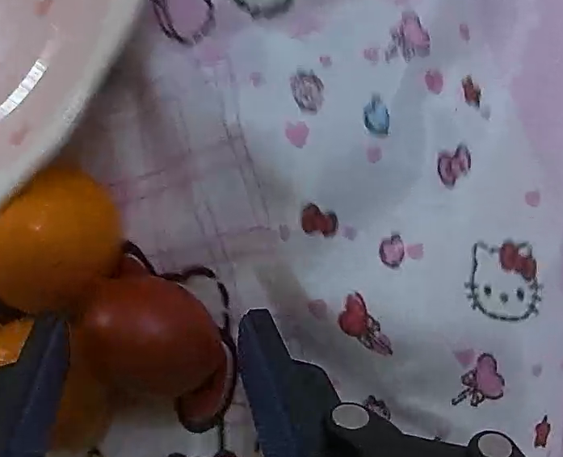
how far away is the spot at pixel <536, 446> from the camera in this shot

0.10 m

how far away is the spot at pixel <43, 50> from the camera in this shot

0.15 m

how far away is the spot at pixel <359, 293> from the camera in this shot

0.11 m

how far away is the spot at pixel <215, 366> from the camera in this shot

0.13 m

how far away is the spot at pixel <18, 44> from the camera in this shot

0.15 m

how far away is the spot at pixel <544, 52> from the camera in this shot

0.11 m

